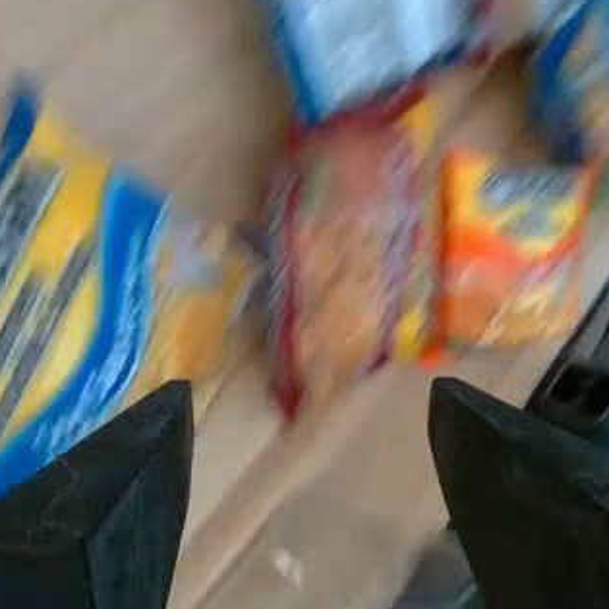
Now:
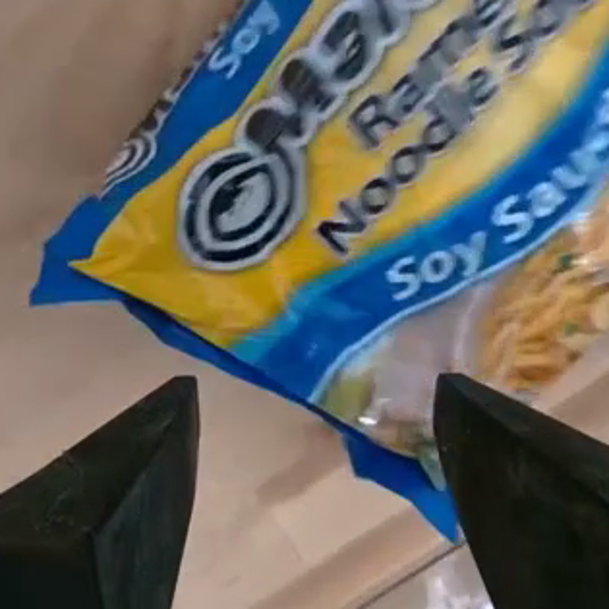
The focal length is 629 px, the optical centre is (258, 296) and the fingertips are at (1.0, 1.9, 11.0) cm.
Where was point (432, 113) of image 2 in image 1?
[13, 367]
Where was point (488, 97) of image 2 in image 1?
[43, 348]
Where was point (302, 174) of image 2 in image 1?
out of view
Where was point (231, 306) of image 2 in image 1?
out of view
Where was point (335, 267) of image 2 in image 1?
out of view
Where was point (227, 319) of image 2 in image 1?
out of view
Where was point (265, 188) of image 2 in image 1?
out of view
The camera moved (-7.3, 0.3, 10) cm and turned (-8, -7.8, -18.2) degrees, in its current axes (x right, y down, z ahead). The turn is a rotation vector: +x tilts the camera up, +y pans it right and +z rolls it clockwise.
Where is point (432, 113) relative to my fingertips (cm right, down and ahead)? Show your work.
In image 1: (13, 367)
Lens distortion: small
With the camera's turn undone = (13, 367) rotated by (8, 7.8, 18.2) degrees = (110, 215)
Shift in x = 110 - 432 = -322 px
Pixels from centre = 110 - 258 = -148 px
Depth = (focal length * move right - pixels from centre * move ahead) / shift = (629 * (-7.3) - (-148) * 10) / (-322) = (-4591.7 - (-1480)) / (-322) = -3111.7 / (-322) = 9.7 cm
Right of the camera = (x - centre x) * depth / focal length = (432 - 258) * 9.7 / 629 = 2.7 cm
Down from the camera = (y - centre y) * depth / focal length = (113 - 296) * 9.7 / 629 = -2.8 cm
Offset = (right, down, depth) - fingertips = (2.7, -2.8, 9.7) - (1.0, 1.9, 11.0) = (1.7, -4.7, -1.3) cm
Is that point where the fingertips would close? no
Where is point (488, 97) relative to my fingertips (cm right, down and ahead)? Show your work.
In image 1: (43, 348)
Lens distortion: small
With the camera's turn undone = (43, 348) rotated by (8, 7.8, 18.2) degrees = (141, 207)
Shift in x = 141 - 488 = -347 px
Pixels from centre = 141 - 258 = -117 px
Depth = (focal length * move right - pixels from centre * move ahead) / shift = (629 * (-7.3) - (-117) * 10) / (-347) = (-4591.7 - (-1170)) / (-347) = -3421.7 / (-347) = 9.9 cm
Right of the camera = (x - centre x) * depth / focal length = (488 - 258) * 9.9 / 629 = 3.6 cm
Down from the camera = (y - centre y) * depth / focal length = (97 - 296) * 9.9 / 629 = -3.1 cm
Offset = (right, down, depth) - fingertips = (3.6, -3.1, 9.9) - (1.0, 1.9, 11.0) = (2.6, -5.0, -1.1) cm
Is that point where the fingertips would close? no
